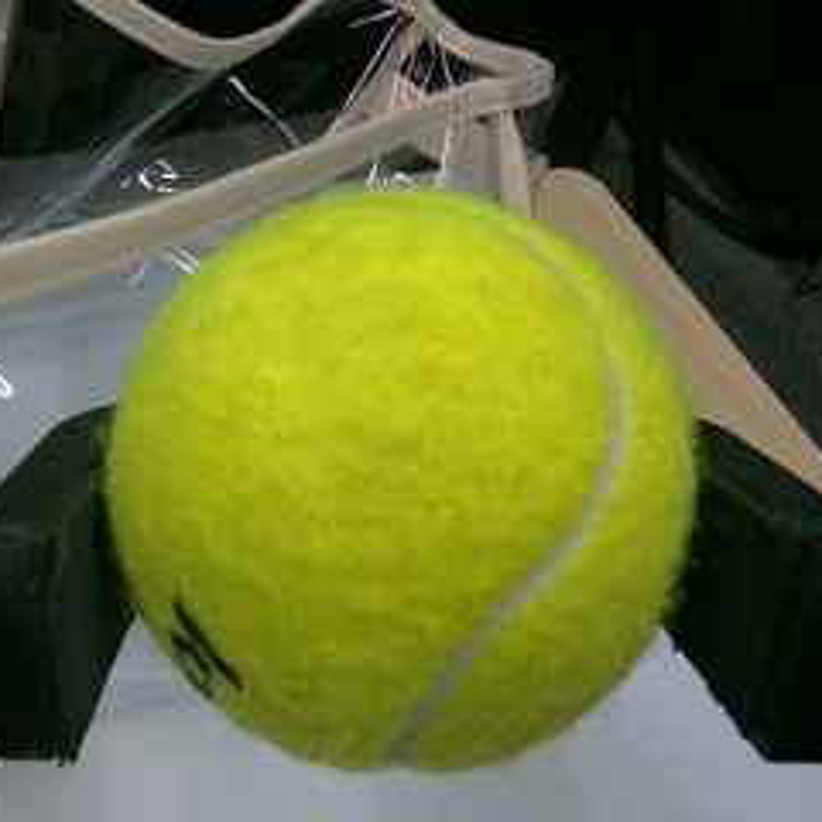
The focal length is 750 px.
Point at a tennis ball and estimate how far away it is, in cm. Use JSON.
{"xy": [399, 450], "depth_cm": 6.2}
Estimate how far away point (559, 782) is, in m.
0.284
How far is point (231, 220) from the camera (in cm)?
16.1
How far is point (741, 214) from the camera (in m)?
1.454
